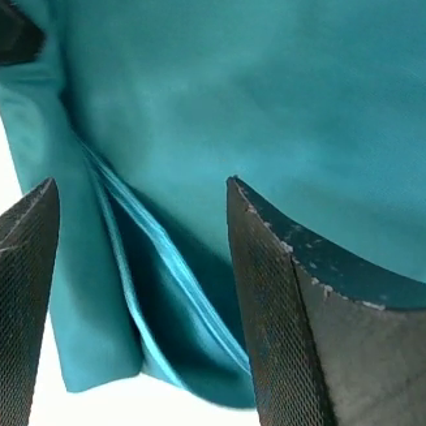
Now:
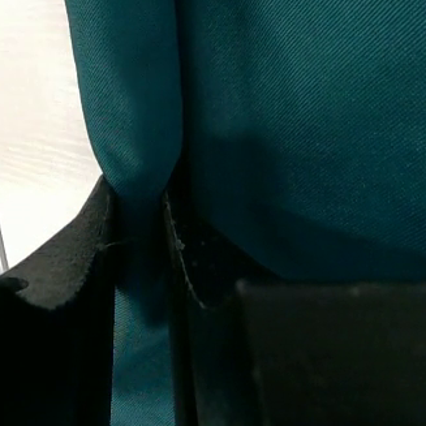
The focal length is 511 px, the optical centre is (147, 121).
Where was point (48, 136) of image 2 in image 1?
out of view
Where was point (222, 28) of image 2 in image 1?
out of view
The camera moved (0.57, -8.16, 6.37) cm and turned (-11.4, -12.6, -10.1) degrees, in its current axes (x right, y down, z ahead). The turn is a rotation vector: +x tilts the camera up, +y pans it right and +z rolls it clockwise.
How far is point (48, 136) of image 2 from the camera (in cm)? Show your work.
In image 1: out of view, so can't triangulate
Depth ~ 20.5 cm
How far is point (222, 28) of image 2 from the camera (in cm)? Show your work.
In image 1: out of view, so can't triangulate
Depth ~ 12.2 cm
